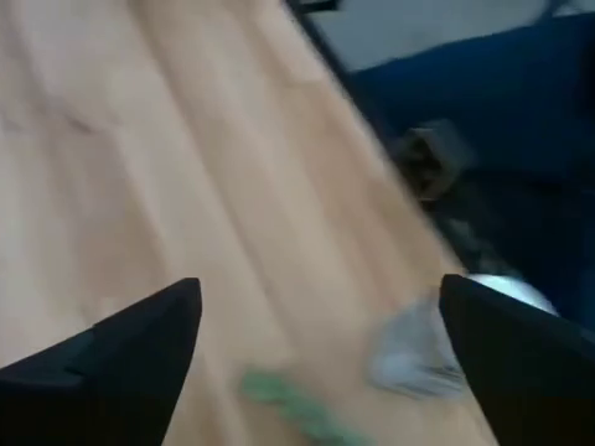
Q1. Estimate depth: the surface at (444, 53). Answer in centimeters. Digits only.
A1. 67.7

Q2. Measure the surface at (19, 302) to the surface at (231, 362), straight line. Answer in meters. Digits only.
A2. 0.131

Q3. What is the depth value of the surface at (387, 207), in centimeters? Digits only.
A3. 31.3

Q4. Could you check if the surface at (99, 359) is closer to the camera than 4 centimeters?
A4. no

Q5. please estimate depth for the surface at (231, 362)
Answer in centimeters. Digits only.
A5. 24.1

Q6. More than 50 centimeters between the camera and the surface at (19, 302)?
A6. no

